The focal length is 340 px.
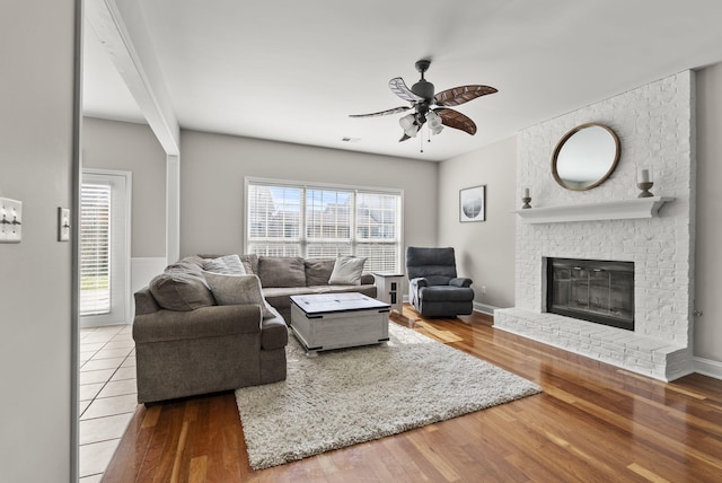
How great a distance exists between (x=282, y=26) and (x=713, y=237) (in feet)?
13.2

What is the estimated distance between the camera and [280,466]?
1.74 meters

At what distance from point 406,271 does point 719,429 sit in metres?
4.11

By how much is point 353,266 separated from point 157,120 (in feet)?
9.81

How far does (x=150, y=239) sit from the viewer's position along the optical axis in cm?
457

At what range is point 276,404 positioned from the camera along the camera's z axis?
231cm

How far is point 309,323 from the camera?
327 cm

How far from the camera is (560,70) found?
3074mm

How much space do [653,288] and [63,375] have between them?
4.40 m

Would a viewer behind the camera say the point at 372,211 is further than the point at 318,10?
Yes

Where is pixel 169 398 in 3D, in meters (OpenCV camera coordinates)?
(-1.34, 1.11, 2.38)

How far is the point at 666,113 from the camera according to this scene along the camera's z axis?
10.5ft

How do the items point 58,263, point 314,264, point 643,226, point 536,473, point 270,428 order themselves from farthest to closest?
1. point 314,264
2. point 643,226
3. point 270,428
4. point 536,473
5. point 58,263

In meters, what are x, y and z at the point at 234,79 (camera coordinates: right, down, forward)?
(-1.24, -1.58, 3.31)

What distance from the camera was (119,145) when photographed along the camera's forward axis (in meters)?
4.45

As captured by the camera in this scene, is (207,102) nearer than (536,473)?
No

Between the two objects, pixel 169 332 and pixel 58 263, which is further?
pixel 169 332

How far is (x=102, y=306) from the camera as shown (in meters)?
4.38

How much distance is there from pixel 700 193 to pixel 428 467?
3433 millimetres

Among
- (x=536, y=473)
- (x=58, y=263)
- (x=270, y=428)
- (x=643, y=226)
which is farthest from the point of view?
(x=643, y=226)

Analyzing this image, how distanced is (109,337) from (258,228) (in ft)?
7.50

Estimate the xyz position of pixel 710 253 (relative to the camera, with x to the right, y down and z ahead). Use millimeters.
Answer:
(3095, 105, 2998)

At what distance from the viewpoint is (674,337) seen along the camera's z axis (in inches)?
123
